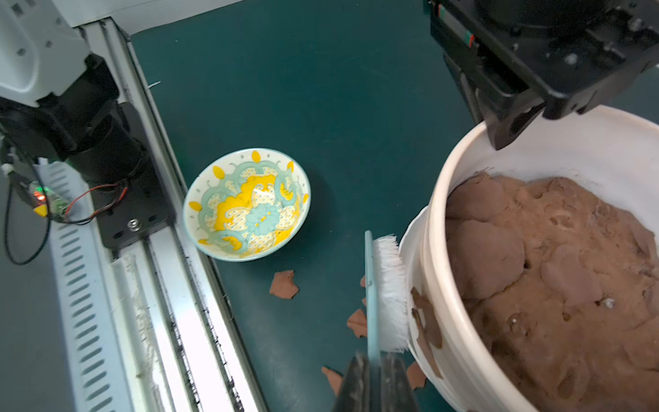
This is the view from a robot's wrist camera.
I'm checking: the surface at (196,359) further than 20 cm from the camera?

yes

Which of the surface at (389,194) and the surface at (73,120) is the camera farther from?

the surface at (389,194)

Work out how far the surface at (647,7) is from the camera's viewpoint.

11.7 cm

Ranking the surface at (218,394) and the surface at (371,402) by distance from the camera, which comes out farther?

the surface at (218,394)

how far away is the surface at (69,111) from the camera in this shot

28.8 cm

For the log: distance between the surface at (218,394) and the surface at (389,194)?

26.4 cm

